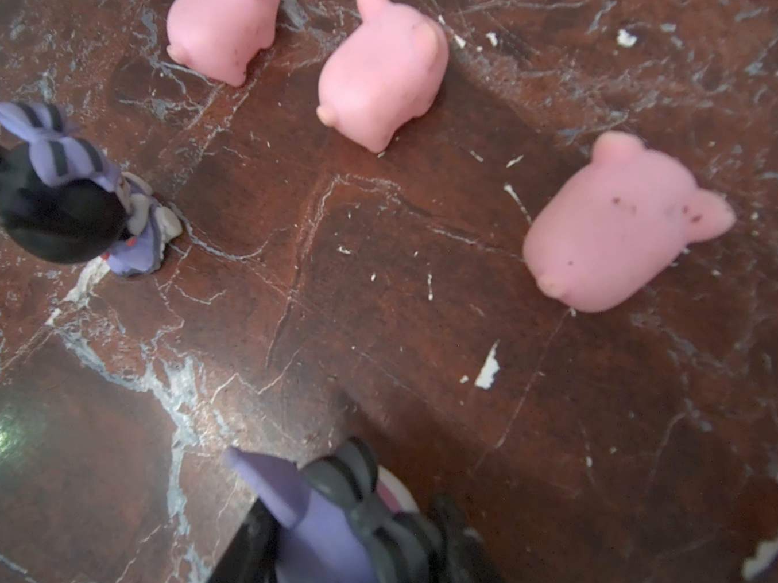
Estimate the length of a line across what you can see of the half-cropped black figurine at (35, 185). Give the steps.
Real size ~ 3.1 cm
Endpoints: (0, 225), (78, 137)
Size in the image = sqrt((78 - 0)**2 + (225 - 137)**2) = 118 px
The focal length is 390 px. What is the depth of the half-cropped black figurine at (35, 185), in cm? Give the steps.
Depth = focal length * real size / size in the image = 390 * 3.1 / 118 = 10.2 cm
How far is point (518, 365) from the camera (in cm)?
11.3
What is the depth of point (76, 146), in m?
0.10
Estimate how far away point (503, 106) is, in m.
0.13
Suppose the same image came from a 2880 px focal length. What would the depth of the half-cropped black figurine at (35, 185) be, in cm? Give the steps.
Depth = focal length * real size / size in the image = 2880 * 3.1 / 118 = 75.7 cm
